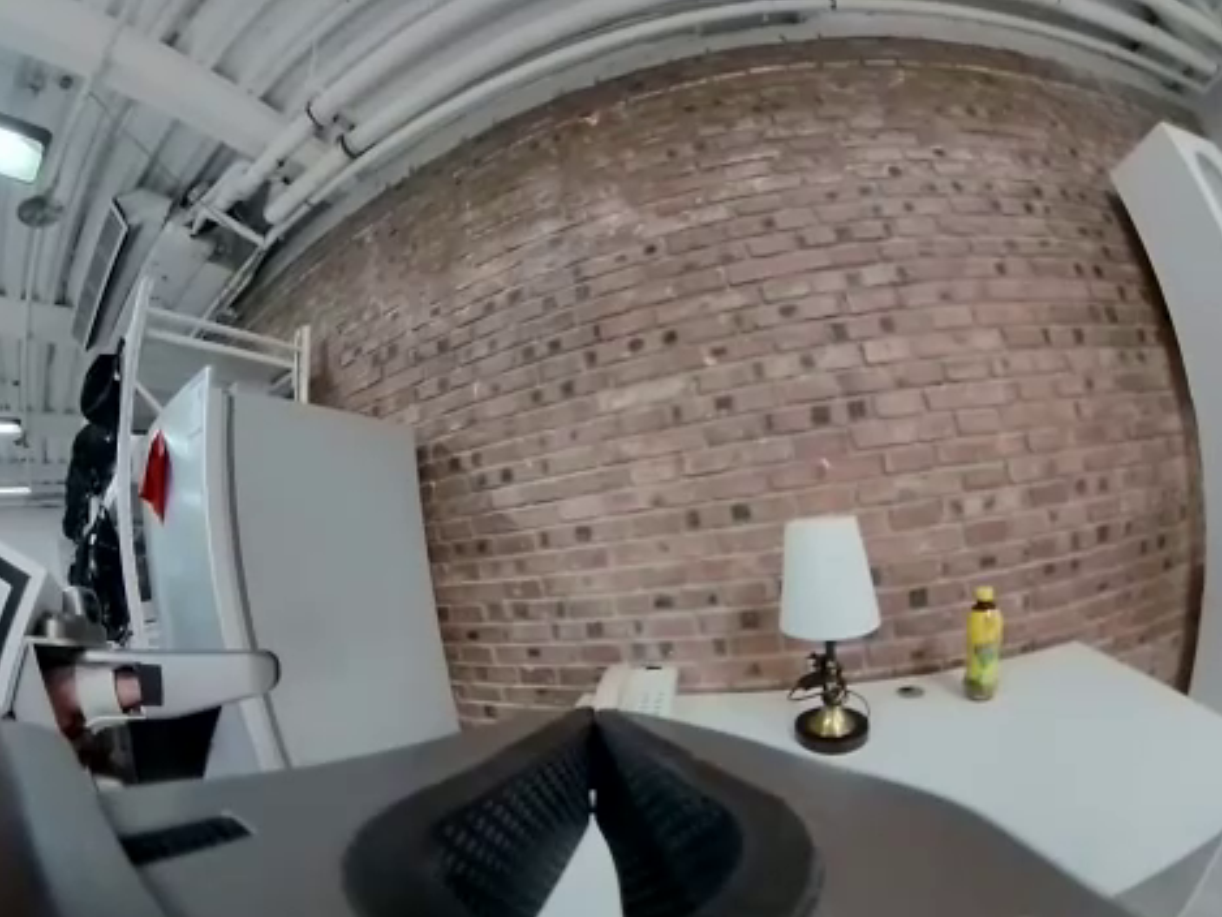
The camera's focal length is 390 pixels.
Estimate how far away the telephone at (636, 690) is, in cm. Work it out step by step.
Physical size ~ 16.1 cm
Opposite edges: (597, 690), (673, 690)
Apparent size = 673 - 597 = 76 px
Depth = focal length * physical size / apparent size = 390 * 16.1 / 76 = 82.6 cm
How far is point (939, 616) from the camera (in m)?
0.69
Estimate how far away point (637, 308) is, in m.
0.87
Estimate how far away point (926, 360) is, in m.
0.68
